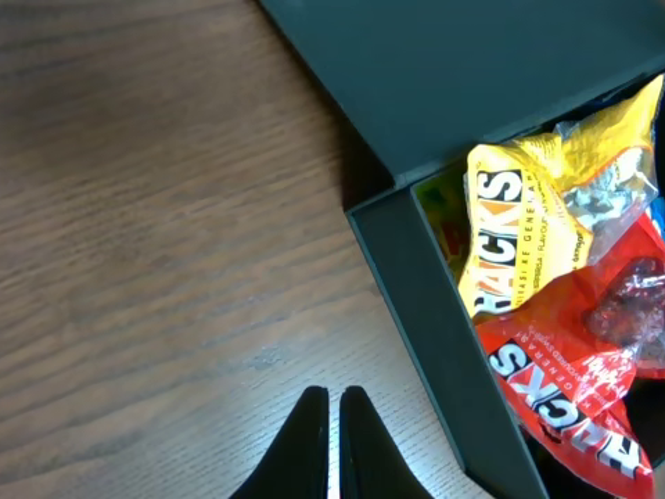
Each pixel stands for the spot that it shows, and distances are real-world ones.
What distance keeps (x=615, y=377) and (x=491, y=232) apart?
3.80 inches

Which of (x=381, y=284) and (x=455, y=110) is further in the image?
(x=381, y=284)

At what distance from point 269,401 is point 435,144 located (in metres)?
0.161

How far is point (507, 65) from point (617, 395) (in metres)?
0.170

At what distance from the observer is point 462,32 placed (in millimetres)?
230

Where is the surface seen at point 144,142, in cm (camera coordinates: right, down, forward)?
(-10.0, -5.7, 23.8)

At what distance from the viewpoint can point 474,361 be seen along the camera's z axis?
0.668 ft

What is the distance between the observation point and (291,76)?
0.261m

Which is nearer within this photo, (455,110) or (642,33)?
(455,110)

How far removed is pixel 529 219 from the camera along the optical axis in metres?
0.200

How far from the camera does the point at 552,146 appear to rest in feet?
0.771

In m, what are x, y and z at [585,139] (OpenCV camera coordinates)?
(0.133, -0.058, 0.235)

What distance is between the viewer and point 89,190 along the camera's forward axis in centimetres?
23.0

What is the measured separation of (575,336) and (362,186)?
0.458 ft

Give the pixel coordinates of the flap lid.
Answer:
[467,69]

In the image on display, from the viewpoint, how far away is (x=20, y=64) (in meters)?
0.224

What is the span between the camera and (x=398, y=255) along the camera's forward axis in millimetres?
228
